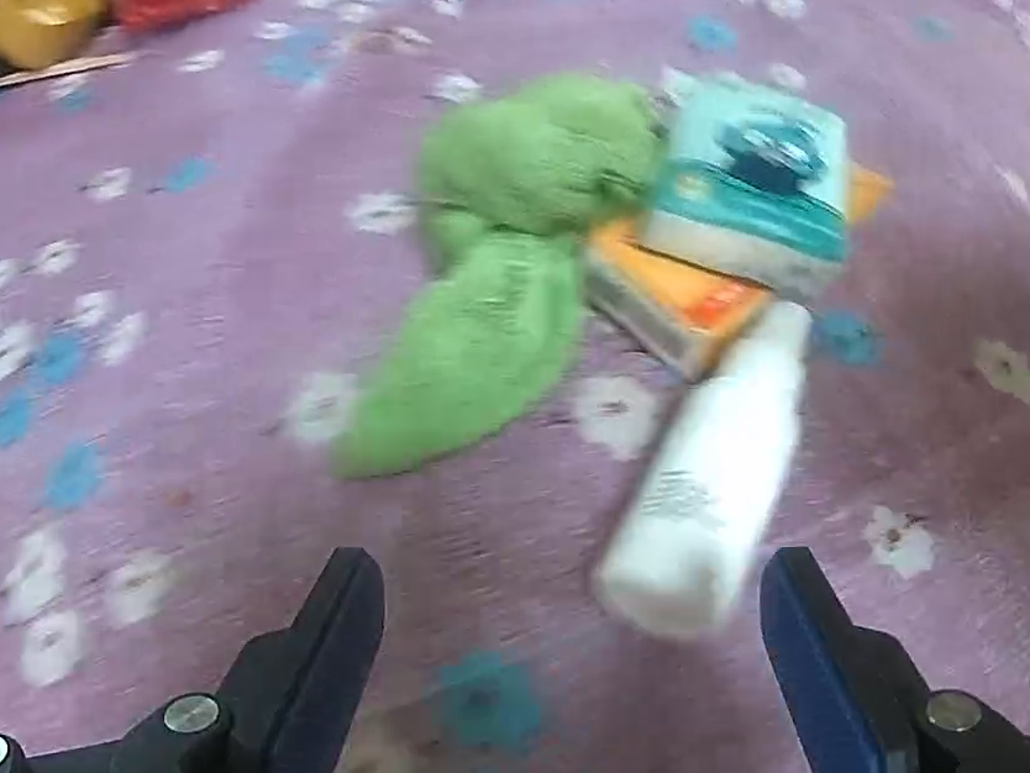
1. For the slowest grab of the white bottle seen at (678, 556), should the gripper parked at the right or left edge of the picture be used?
left
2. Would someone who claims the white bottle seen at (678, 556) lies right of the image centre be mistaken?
no
